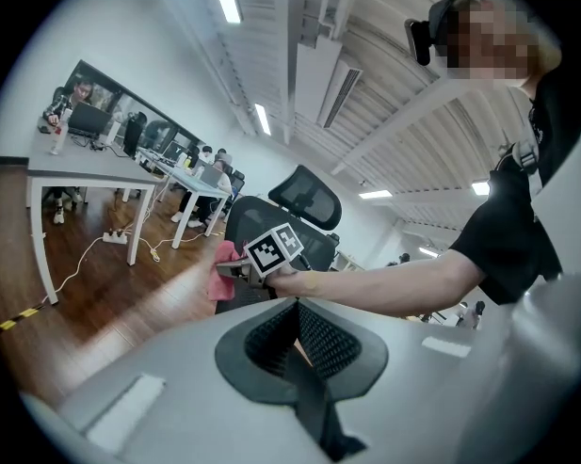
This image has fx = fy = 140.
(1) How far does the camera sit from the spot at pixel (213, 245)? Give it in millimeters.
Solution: about 1977 millimeters
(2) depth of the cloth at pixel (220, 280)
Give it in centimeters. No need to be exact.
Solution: about 32 centimeters
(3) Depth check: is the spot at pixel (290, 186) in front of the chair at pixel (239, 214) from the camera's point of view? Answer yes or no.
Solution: no
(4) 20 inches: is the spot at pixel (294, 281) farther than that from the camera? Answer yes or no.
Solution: no
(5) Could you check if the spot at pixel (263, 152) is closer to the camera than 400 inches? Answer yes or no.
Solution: yes
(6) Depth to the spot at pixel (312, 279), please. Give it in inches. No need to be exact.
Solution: about 10 inches
